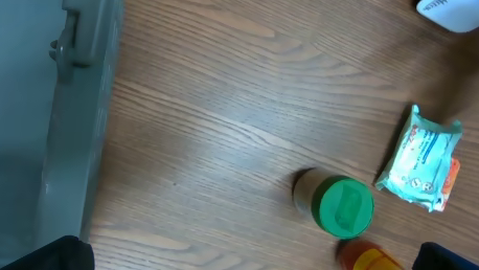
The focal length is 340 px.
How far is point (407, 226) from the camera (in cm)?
48.2
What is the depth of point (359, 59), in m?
0.455
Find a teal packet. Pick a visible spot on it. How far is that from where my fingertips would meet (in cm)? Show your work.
Where the fingertips would meet: at (246, 257), depth ≈ 9.5 cm
Teal packet: at (414, 174), depth ≈ 44.3 cm
Ahead = object depth − fingertip depth = 44.3 − 9.5 = 34.8 cm
Right of the fingertips ≈ 21.6 cm
Down from the fingertips ≈ 1.5 cm
Distance = √(ahead² + right² + down²) = √(34.8² + 21.6² + 1.5²) = 41.0 cm
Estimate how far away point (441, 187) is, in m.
0.449
